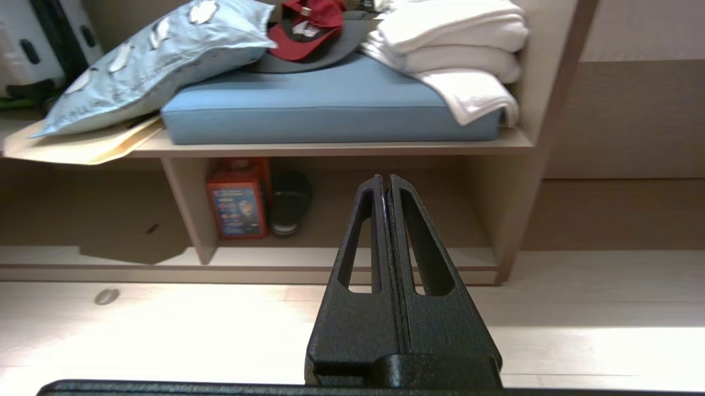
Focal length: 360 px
Order the point at (663, 164) and the point at (287, 248) by distance to the camera: which is closest?

point at (287, 248)

is the point at (169, 287) closer than 23 inches to the camera

No

How far is the point at (476, 28) located from the point at (359, 17) (inches)?

17.9

For this image, determine the depth of the point at (500, 122). In inches, please.

30.7

please estimate depth for the point at (476, 28)
In inches, please.

29.3

the depth at the point at (359, 17) (inches)?

42.5

